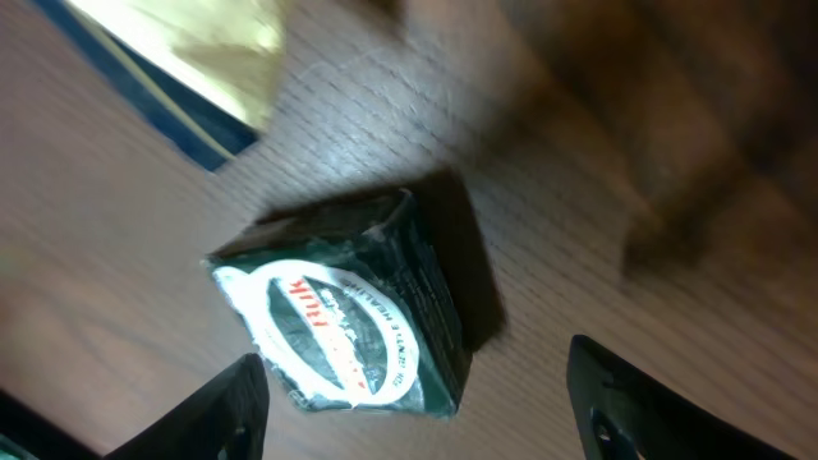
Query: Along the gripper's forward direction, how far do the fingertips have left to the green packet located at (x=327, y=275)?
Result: 1.9 centimeters.
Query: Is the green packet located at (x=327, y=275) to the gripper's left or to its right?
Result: Confirmed: left.
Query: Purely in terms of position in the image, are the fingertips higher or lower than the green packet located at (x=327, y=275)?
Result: The fingertips are lower in the image.
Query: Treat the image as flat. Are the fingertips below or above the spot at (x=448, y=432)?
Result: The fingertips appear above the spot at (x=448, y=432) in the image.
